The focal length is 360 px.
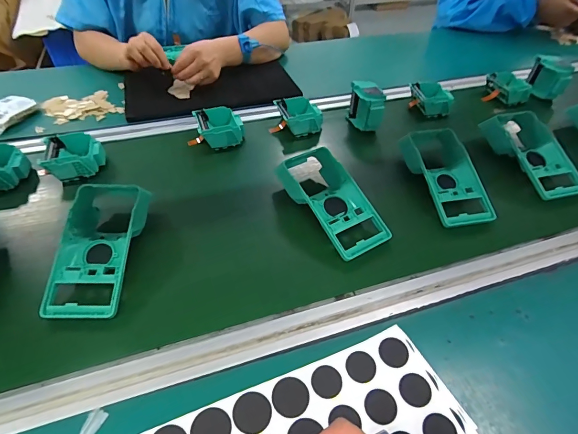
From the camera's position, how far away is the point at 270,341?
377 millimetres

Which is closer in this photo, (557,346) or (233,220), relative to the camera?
(557,346)

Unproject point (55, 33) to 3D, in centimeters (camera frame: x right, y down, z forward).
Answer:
(-80.6, -63.4, 123.8)

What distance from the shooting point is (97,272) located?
41.8 centimetres

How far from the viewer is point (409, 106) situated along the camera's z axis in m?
0.734

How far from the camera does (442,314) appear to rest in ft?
1.340

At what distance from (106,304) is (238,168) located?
0.959ft

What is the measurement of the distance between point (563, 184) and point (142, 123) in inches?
28.49

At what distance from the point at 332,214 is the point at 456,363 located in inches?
9.06

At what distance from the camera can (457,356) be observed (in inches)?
14.72

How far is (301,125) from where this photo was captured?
641 mm

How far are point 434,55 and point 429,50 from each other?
0.028 meters

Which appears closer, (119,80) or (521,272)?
(521,272)

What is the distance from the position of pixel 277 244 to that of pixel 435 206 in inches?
9.46

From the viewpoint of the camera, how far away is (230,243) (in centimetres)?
48.3

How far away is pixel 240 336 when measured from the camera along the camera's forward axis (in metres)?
0.383

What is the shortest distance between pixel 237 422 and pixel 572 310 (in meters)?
0.401

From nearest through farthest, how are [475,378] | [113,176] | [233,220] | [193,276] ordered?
[475,378]
[193,276]
[233,220]
[113,176]

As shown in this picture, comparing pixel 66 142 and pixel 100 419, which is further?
pixel 66 142

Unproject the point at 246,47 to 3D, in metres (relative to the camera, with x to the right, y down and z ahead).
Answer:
(-0.090, -0.361, 0.761)

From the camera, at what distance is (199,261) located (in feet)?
1.525

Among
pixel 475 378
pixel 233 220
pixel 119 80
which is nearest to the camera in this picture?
pixel 475 378

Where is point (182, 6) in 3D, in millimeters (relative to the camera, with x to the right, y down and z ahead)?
(-241, -476, 813)
